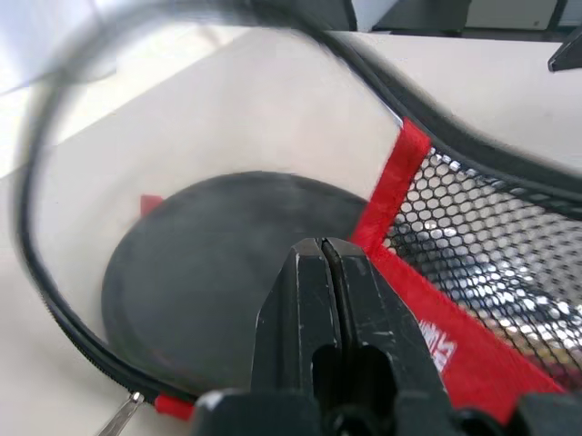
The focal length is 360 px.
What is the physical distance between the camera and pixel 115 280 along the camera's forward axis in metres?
0.216

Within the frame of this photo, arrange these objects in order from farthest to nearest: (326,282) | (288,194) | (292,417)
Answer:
(288,194) > (326,282) > (292,417)

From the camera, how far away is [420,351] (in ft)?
0.200

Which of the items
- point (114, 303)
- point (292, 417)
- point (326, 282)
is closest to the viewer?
point (292, 417)

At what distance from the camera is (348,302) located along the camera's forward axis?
6.7 centimetres

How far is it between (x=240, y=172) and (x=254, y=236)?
8.4 centimetres

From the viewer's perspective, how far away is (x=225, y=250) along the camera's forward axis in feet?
0.760

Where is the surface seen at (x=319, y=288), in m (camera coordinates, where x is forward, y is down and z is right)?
(0.069, 0.013, 0.006)

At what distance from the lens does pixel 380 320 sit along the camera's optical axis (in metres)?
0.064

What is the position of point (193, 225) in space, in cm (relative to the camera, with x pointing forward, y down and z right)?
(25.0, 0.4, -6.7)

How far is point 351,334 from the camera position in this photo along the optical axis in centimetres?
6.2

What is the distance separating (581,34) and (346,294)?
169mm

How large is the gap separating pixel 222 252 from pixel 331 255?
0.524 feet

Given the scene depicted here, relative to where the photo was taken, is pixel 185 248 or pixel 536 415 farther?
pixel 185 248

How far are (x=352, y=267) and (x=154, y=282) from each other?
0.171 meters

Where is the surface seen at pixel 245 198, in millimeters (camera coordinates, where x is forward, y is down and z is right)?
(268, -16, -33)

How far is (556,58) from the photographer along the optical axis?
0.156m

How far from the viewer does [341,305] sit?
67mm

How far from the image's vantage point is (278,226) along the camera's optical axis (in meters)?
0.244

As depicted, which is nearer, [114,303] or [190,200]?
[114,303]

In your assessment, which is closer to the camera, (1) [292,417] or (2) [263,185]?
(1) [292,417]

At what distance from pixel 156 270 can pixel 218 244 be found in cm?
4.1
